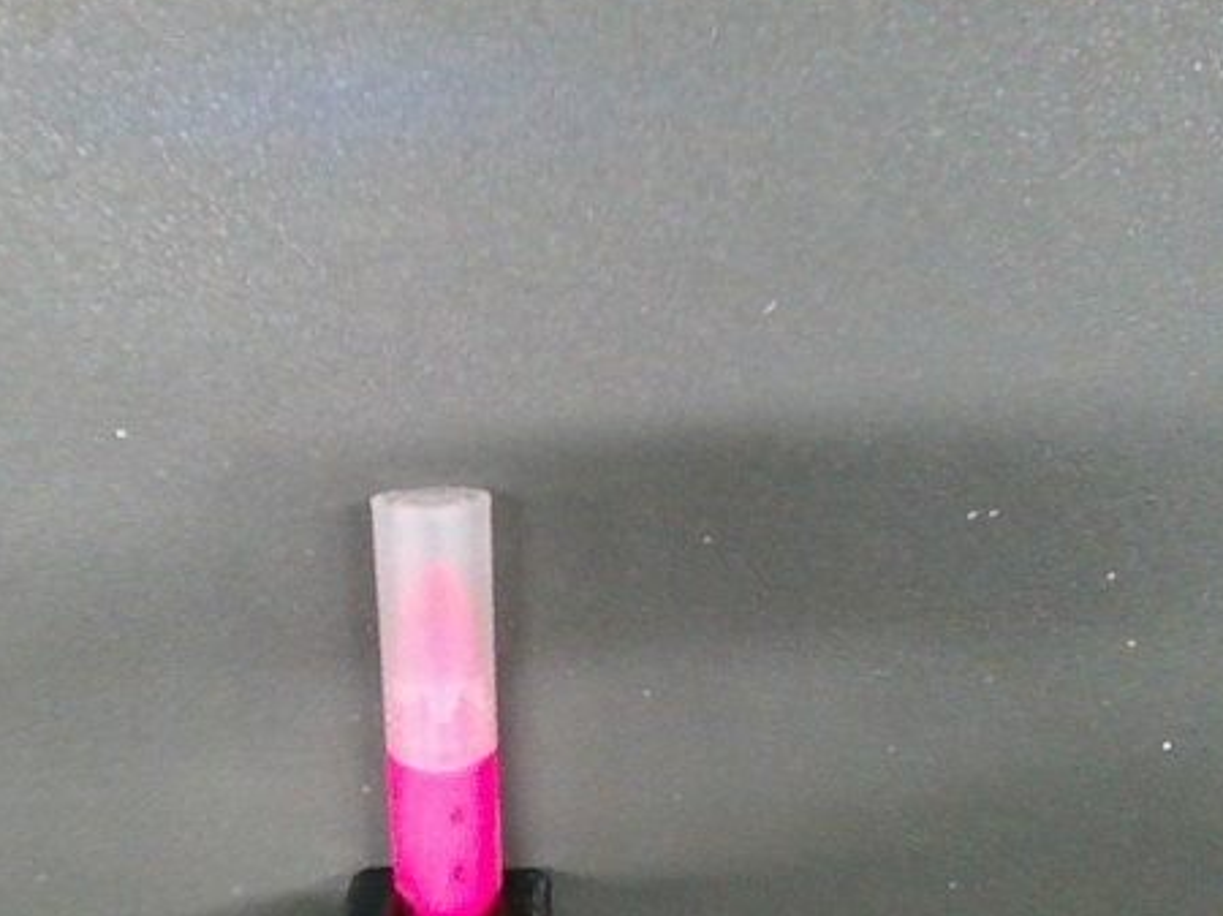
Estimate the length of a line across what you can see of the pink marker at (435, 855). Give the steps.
Physical size ≈ 1.5 cm
Edge pixels: (395, 858), (501, 852)
Size in pixels = √((501 - 395)² + (858 - 852)²) = 106 px
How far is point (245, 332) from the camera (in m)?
0.138
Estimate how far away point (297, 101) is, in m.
0.130
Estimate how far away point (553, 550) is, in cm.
14.5
